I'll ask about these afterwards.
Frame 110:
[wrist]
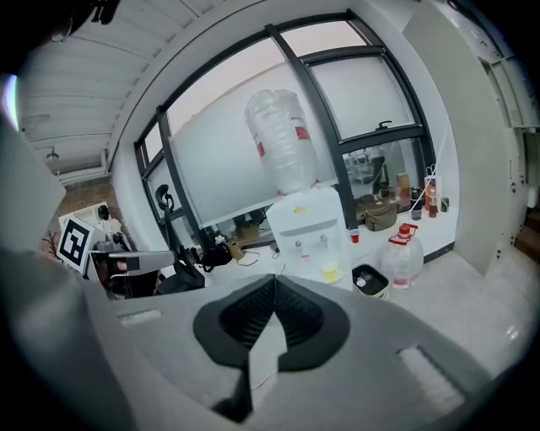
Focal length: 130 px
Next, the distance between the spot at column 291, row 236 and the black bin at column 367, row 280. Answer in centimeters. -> 67.7
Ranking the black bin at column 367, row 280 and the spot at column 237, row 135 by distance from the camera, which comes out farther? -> spot at column 237, row 135
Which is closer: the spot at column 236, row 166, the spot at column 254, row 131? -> spot at column 254, row 131
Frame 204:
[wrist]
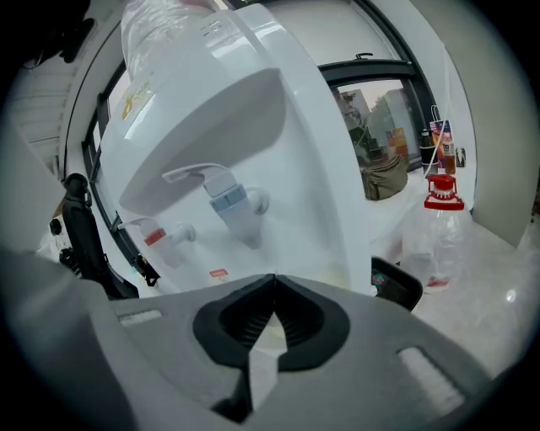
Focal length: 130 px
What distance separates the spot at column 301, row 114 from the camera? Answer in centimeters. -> 7.2
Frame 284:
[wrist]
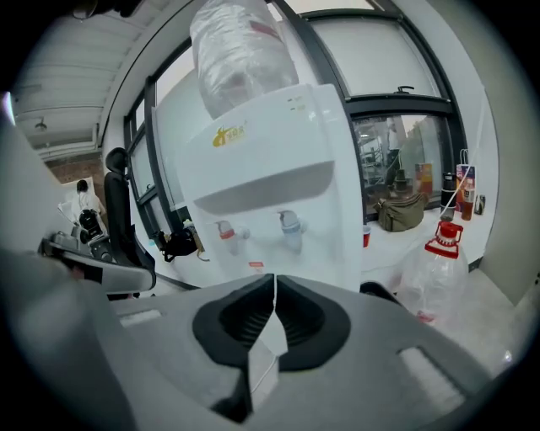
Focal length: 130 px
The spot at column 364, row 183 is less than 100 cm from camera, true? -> Yes
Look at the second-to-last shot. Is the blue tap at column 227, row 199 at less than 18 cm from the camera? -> Yes
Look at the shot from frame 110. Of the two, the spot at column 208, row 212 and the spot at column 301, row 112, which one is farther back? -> spot at column 208, row 212
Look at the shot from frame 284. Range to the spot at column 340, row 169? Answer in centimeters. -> 13.6
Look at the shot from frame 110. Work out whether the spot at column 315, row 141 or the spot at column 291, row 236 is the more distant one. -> spot at column 315, row 141
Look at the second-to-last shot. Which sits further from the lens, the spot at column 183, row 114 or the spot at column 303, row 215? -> spot at column 303, row 215
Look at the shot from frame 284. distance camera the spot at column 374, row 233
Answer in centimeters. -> 55.9
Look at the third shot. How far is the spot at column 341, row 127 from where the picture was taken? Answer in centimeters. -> 11.9
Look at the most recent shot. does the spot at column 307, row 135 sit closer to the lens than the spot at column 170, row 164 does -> Yes
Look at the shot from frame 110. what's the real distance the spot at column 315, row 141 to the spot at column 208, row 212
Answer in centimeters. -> 133.7
